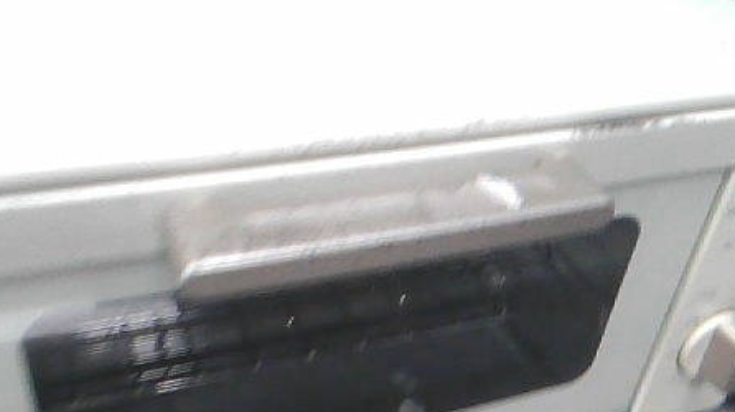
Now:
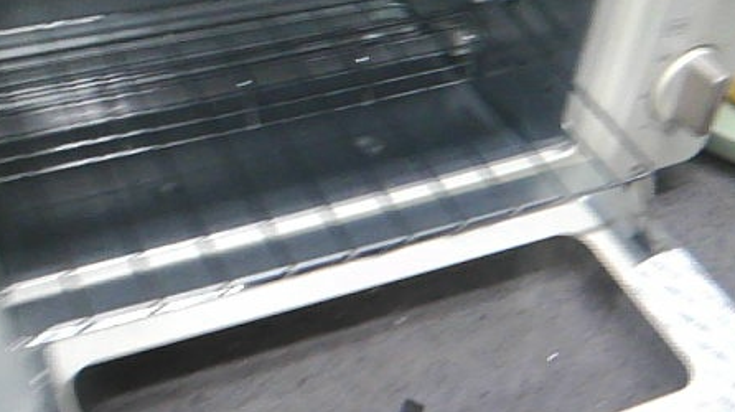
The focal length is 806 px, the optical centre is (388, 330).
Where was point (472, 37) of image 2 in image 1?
[508, 278]
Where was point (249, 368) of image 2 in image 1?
out of view
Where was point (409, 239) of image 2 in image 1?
out of view
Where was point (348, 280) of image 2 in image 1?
out of view
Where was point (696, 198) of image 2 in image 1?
out of view
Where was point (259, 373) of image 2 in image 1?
out of view
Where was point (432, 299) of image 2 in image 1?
out of view
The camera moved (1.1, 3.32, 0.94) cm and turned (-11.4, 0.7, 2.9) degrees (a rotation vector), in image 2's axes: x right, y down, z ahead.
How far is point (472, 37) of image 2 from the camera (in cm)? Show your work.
In image 1: (508, 278)
Lens distortion: small
Without the rotation = (508, 278) rotated by (11.4, -0.7, -2.9) degrees = (495, 107)
Disparity in y = 107 - 37 = 70 px
Pixels from centre = 107 - 330 = -223 px
Depth = (focal length * move down - pixels from centre * move ahead) / disparity = (806 * 3.32 - (-223) * 0.94) / 70 = (2675.92 - (-209.62)) / 70 = 2885.54 / 70 = 41.2 cm
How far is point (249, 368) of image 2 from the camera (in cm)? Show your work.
In image 1: out of view, so can't triangulate
Depth by eye ~ 34.0 cm
